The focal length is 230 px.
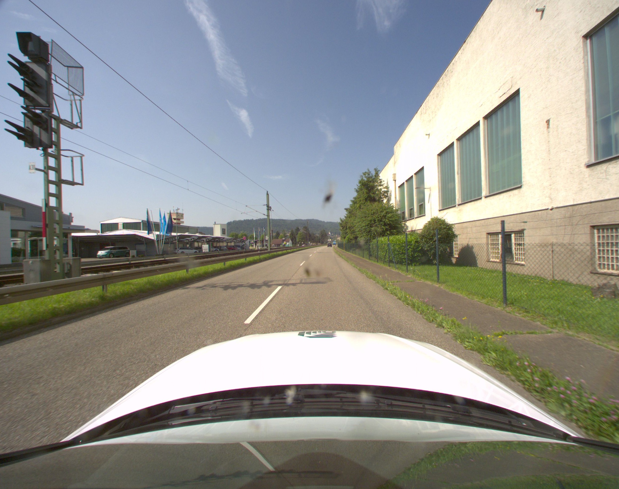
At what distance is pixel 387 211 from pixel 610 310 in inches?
643

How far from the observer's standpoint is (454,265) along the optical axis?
12141 millimetres

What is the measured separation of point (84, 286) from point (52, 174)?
4194mm

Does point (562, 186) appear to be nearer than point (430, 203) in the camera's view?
Yes

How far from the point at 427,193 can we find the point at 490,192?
6863mm

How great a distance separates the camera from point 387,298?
21.1 feet

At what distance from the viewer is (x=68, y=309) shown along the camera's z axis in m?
5.01

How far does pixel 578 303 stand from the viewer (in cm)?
486

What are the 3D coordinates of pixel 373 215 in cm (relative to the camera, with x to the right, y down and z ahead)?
(520, -234, 2010)

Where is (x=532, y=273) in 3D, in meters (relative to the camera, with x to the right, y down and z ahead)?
(8.51, 1.17, 8.99)

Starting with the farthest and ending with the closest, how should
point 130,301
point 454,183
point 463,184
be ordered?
point 454,183
point 463,184
point 130,301

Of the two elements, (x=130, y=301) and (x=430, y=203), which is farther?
(x=430, y=203)

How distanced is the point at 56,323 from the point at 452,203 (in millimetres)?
17826

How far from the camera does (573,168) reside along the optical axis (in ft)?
24.3

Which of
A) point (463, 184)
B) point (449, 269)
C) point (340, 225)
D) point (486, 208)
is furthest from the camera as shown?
point (340, 225)

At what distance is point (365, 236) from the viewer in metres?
20.8

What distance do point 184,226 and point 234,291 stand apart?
2921 inches

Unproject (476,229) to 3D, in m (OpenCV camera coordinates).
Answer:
(8.68, -0.73, 12.39)

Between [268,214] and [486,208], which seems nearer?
[486,208]

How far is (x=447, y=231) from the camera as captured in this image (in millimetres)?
11952

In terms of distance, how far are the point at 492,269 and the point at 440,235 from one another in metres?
2.60

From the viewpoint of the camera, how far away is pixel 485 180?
11.5 m

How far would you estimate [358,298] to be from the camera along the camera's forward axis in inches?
252
